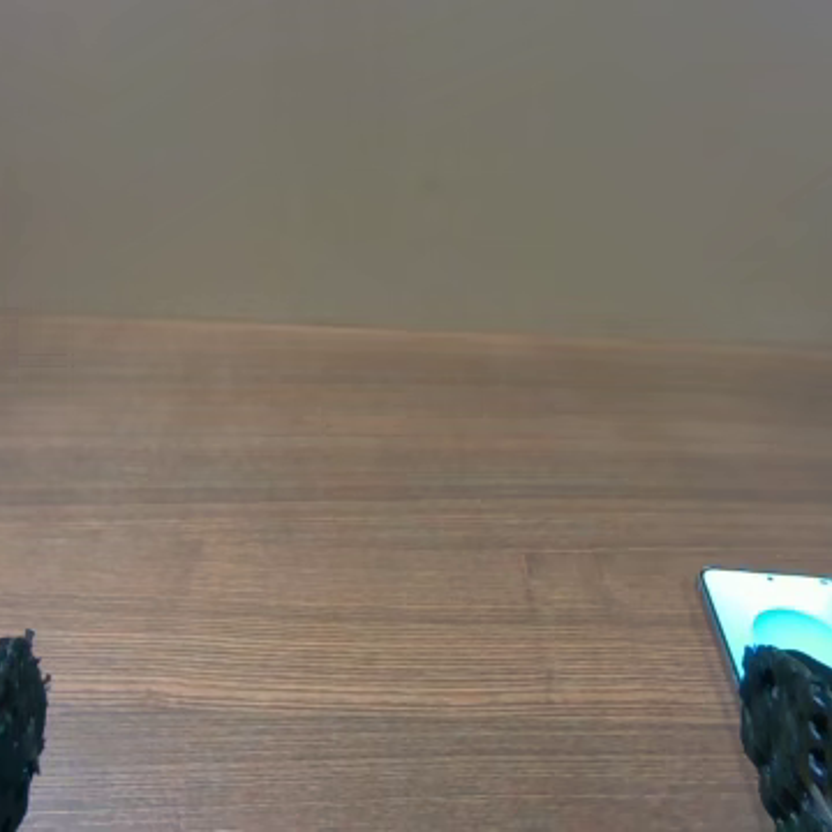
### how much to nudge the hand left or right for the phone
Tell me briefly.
Around 7 in to the right.

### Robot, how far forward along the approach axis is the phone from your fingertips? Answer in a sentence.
That'd be 8 in.

